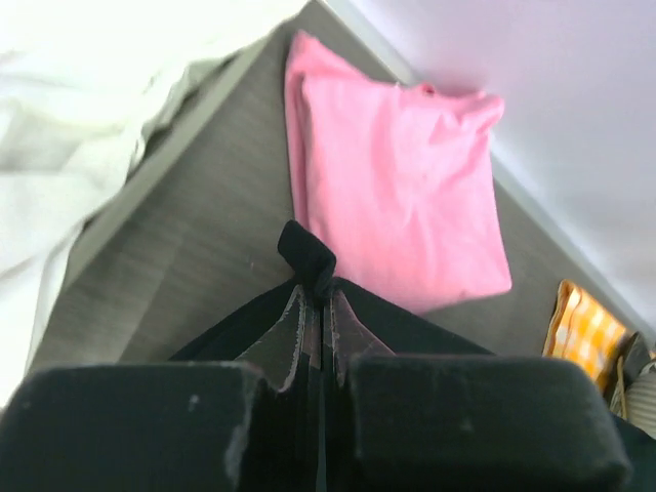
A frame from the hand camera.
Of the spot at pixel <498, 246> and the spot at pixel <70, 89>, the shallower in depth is the spot at pixel <70, 89>.
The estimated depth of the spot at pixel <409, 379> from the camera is 3.4 centimeters.
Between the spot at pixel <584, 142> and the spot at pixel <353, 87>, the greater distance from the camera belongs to the spot at pixel <584, 142>.
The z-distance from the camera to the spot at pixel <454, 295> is 37.9 centimeters.
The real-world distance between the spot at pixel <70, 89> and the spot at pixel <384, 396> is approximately 23.3 centimeters.
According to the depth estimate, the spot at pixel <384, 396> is 3.5 centimeters from the camera.
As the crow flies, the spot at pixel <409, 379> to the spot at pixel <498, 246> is 40.5 centimeters.
